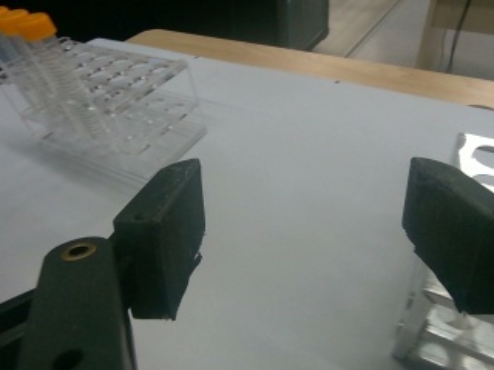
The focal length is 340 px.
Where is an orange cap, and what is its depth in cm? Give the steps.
Position in the image: (36, 26)
Opposite edges: (19, 33), (50, 21)
Size in pixels = √((50 - 19)² + (33 - 21)²) = 33 px
Actual size ≈ 2.2 cm
Depth = focal length × actual size / size in pixels = 340 × 2.2 / 33 = 22.7 cm
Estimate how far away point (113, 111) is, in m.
0.23
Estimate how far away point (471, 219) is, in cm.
7.3
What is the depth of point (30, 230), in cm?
25.1
